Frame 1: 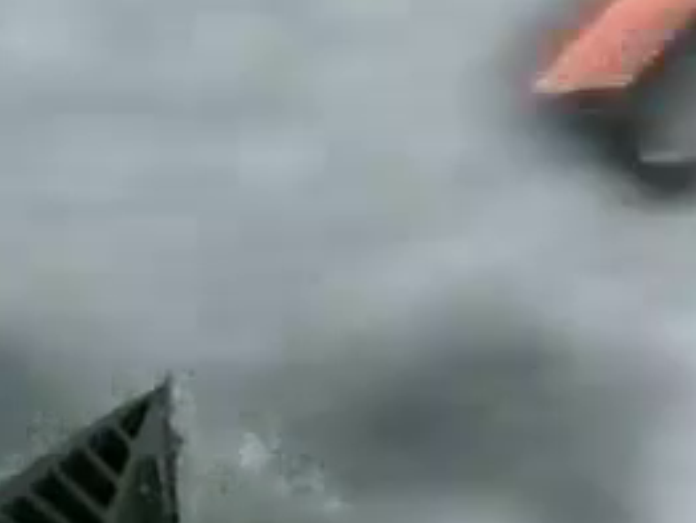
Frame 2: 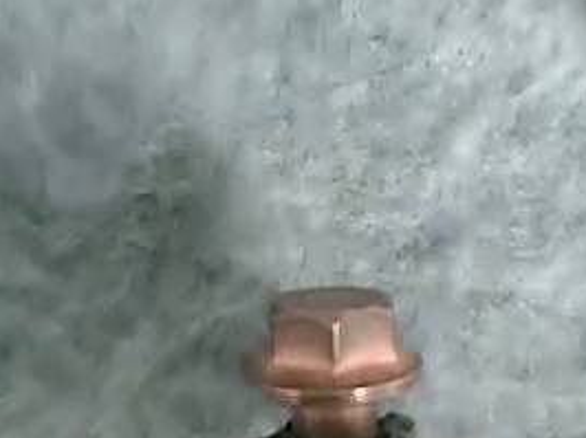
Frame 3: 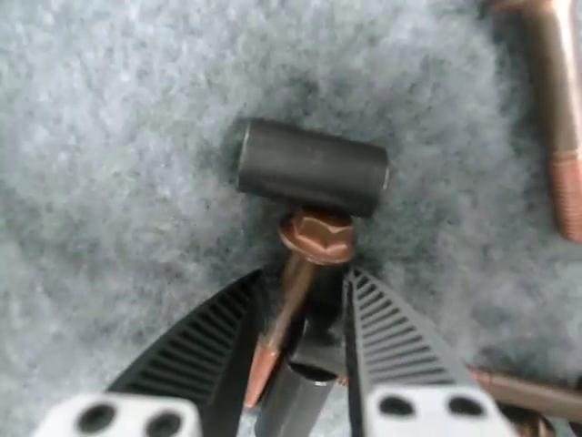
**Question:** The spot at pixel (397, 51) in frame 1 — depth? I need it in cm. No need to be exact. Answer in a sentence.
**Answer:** The camera is 15 cm from the spot at pixel (397, 51) in frame 1.

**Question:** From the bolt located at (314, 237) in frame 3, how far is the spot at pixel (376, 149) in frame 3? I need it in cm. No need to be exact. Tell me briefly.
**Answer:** Looks like 3 cm.

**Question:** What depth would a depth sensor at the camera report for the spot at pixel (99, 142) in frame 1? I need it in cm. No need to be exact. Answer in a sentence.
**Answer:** The depth is 15 cm.

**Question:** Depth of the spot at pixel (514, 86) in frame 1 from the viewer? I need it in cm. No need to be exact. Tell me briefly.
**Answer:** Around 15 cm.

